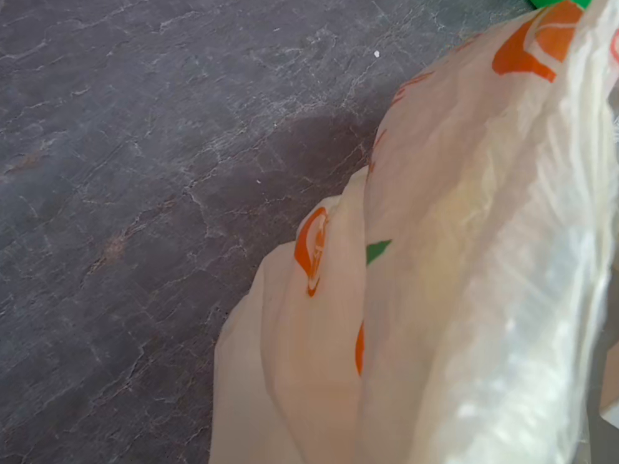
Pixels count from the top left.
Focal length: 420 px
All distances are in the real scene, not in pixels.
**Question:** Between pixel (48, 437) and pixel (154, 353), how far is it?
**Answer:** ~6.7 centimeters

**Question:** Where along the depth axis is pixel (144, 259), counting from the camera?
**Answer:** ~33.3 centimeters

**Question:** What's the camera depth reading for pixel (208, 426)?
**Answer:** ~28.2 centimeters

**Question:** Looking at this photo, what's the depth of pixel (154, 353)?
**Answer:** ~30.4 centimeters

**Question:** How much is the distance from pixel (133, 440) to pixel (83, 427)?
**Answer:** ~3.0 centimeters

